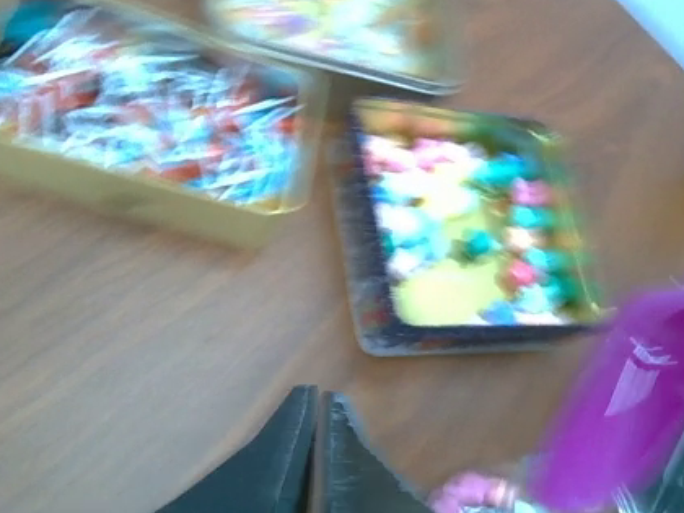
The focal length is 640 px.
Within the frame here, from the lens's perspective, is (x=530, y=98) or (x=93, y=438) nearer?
(x=93, y=438)

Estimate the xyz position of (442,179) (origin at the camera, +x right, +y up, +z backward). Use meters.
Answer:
(0.077, 0.058, -0.488)

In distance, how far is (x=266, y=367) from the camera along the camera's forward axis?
388mm

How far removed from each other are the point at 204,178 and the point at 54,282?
4.33 inches

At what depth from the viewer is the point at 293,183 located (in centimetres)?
43.7

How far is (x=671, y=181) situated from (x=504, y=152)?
0.222 meters

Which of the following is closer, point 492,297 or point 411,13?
point 492,297

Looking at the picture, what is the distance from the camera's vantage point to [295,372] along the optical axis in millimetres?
394

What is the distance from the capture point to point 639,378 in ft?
0.912

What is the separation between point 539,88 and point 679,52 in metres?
0.278

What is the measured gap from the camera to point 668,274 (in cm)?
56.7

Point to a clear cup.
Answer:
(491, 495)

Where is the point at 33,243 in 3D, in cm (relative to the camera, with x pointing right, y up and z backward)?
(-17.8, 0.7, -36.9)

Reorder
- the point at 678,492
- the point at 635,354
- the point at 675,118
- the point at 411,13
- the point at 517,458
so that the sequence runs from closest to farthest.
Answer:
the point at 635,354 → the point at 517,458 → the point at 678,492 → the point at 411,13 → the point at 675,118

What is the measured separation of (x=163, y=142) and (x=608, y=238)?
15.04 inches

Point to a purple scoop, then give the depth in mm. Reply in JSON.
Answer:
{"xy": [653, 390], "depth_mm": 282}

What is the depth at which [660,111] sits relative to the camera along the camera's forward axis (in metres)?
0.674

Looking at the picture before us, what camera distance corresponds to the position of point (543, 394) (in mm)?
456

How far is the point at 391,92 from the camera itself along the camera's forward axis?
471 millimetres
